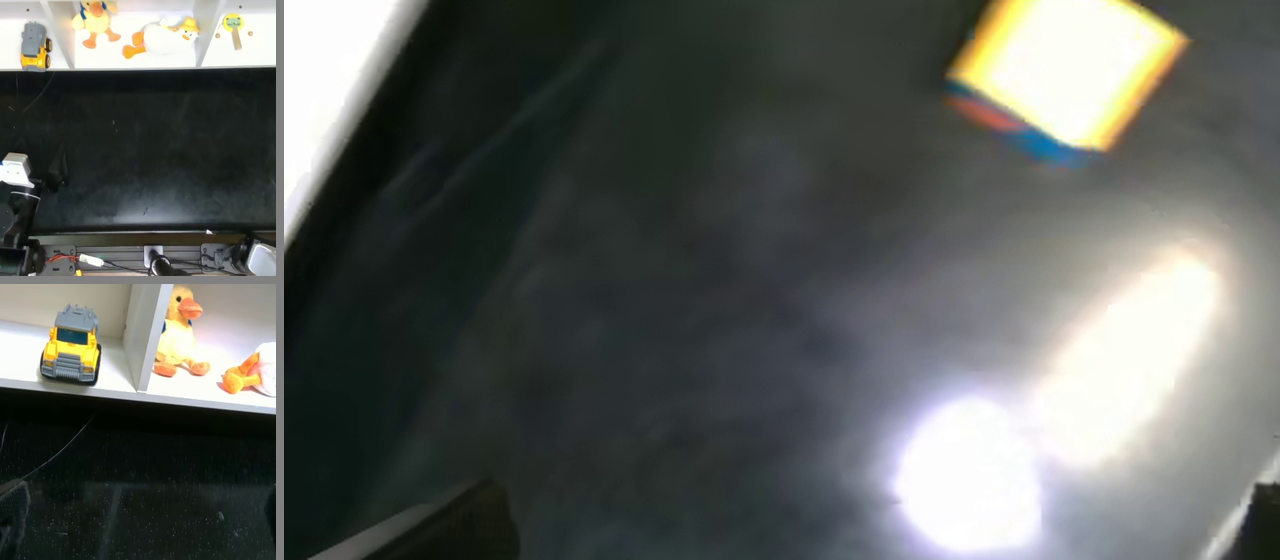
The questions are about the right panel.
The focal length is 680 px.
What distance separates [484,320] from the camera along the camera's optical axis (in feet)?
1.111

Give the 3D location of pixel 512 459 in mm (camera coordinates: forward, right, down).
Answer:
(342, -131, 88)

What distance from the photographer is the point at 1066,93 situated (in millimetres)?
231

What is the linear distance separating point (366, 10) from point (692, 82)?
121 millimetres

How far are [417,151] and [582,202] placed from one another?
0.085 m

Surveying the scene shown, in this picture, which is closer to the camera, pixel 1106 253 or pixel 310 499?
pixel 1106 253

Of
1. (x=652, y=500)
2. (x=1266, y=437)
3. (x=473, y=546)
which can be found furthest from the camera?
(x=652, y=500)

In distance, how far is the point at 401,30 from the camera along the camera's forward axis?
0.277 m

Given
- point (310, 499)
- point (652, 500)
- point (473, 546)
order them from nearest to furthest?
point (473, 546), point (652, 500), point (310, 499)

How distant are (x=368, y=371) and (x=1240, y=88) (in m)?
0.422

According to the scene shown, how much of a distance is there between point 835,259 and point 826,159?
0.044 meters

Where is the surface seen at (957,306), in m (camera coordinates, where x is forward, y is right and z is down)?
(0.294, 0.077, 0.011)

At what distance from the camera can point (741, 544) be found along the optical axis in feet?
1.057

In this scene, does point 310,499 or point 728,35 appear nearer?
point 728,35

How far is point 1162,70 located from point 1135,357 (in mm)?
122

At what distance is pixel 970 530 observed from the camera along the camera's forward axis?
299mm

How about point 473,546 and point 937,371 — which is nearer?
point 473,546

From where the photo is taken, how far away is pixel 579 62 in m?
0.320

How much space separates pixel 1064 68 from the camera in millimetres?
231

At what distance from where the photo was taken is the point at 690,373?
0.321m

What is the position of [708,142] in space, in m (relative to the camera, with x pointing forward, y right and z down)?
(0.311, -0.033, -0.062)

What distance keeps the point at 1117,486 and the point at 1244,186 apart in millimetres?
138

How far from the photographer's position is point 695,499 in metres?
0.325
